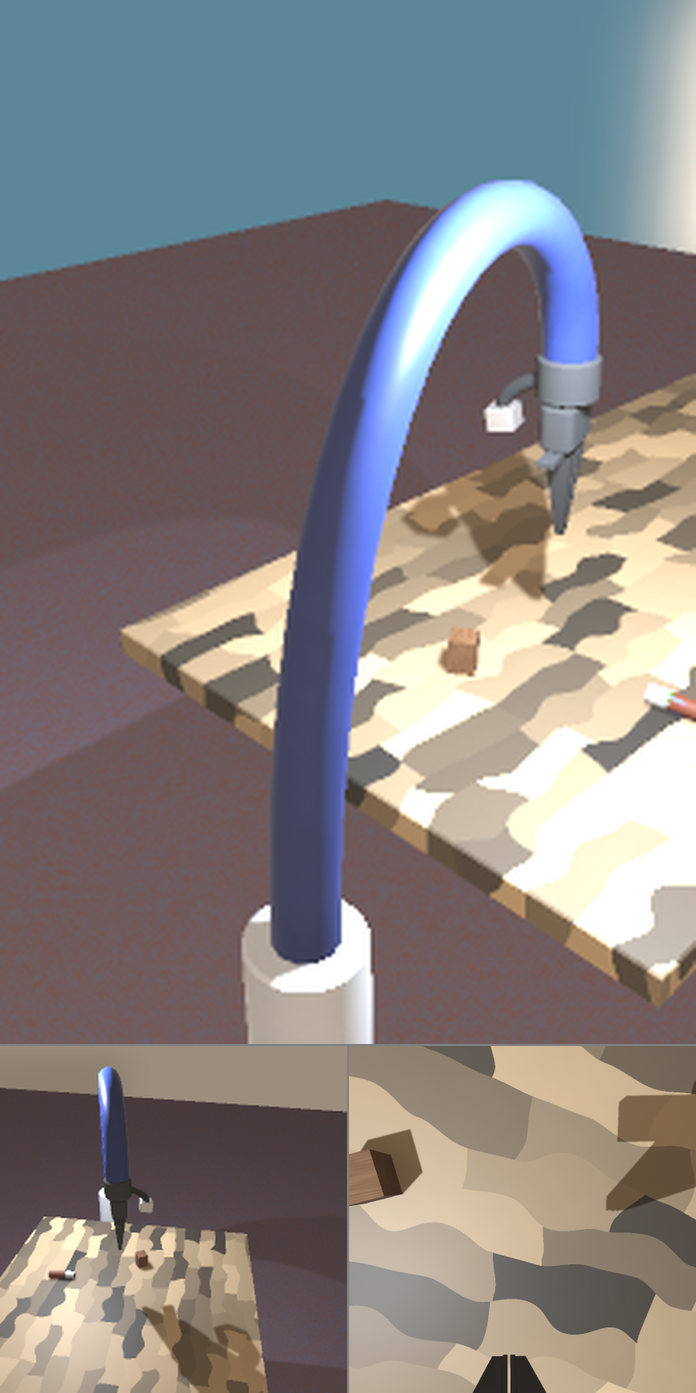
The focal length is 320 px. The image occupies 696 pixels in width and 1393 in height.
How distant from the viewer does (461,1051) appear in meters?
0.208

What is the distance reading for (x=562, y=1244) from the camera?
0.746ft

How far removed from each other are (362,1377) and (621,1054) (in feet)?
0.955

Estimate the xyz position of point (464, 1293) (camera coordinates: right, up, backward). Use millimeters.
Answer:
(-42, -54, -226)

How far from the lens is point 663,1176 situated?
0.228 meters

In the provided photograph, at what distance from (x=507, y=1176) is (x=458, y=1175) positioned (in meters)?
0.034

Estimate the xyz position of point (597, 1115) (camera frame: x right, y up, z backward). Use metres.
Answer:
(0.050, 0.069, -0.219)

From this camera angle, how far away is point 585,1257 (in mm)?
230

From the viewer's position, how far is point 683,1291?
23.8cm

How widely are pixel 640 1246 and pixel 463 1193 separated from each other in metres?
0.132

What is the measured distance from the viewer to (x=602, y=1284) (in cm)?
23.3

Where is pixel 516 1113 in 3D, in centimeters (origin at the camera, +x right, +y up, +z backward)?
(-0.4, 7.0, -21.5)

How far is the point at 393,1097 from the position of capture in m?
0.208

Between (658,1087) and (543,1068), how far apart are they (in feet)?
0.255

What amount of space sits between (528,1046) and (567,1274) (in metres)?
0.155

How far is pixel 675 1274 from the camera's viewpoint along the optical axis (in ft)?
0.776

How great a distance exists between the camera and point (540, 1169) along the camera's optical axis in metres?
0.220
